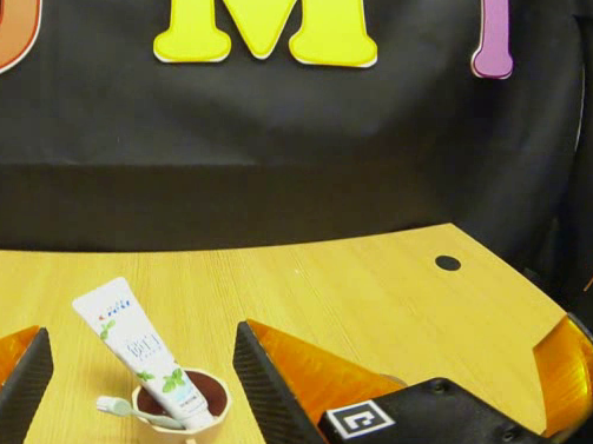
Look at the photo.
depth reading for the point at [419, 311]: 51.5 cm
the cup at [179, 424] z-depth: 23.1 cm
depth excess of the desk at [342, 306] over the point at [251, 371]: 38.3 cm
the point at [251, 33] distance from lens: 47.7 cm
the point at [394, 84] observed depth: 57.3 cm
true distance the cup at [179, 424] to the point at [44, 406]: 16.1 cm
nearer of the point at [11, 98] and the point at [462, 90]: The point at [11, 98]
